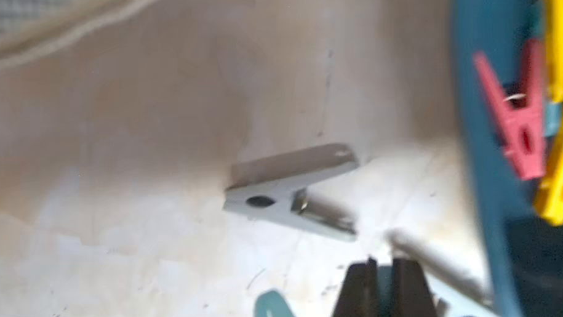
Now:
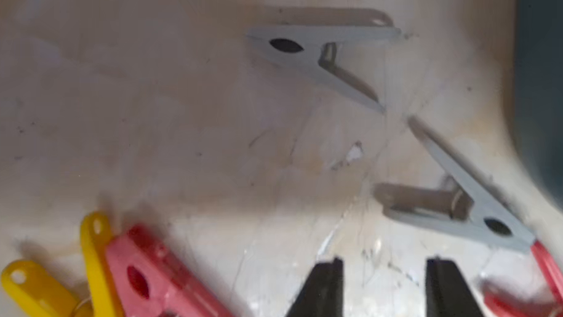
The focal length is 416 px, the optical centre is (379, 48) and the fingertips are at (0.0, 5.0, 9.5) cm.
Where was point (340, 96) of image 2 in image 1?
[316, 233]
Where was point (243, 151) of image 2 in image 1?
[243, 295]
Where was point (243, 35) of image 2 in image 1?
[225, 194]
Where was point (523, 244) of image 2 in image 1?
out of view
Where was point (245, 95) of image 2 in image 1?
[236, 245]
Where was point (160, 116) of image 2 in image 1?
[169, 279]
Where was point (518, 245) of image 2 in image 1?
out of view
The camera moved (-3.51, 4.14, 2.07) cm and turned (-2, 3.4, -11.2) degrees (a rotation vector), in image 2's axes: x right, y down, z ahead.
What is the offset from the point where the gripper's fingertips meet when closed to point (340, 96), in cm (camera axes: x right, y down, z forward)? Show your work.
Match in image 1: (316, 233)
Lens distortion: small, but non-square pixels can throw off triangulation
Estimated depth ≈ 15.8 cm
Right of the camera = (x − centre x) × depth / focal length = (340 − 379) × 15.8 / 416 = -1.5 cm
Down from the camera = (y − centre y) × depth / focal length = (96 − 48) × 15.8 / 416 = 1.8 cm
From the fingertips = (right, down, depth) − fingertips = (-1.5, 1.8, 15.8) − (0.0, 5.0, 9.5) = (-1.5, -3.2, 6.3) cm
Is that point where the fingertips would close? no
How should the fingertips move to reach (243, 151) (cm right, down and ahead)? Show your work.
Match in image 1: (243, 295)
Lens distortion: small, but non-square pixels can throw off triangulation
Estimated depth ≈ 15.2 cm
Right of the camera ≈ -5.0 cm
Down from the camera ≈ 3.5 cm
From the fingertips = (right, down, depth) − fingertips = (-5.0, 3.5, 15.2) − (0.0, 5.0, 9.5) = (-5.0, -1.5, 5.7) cm
Is that point where the fingertips would close? no
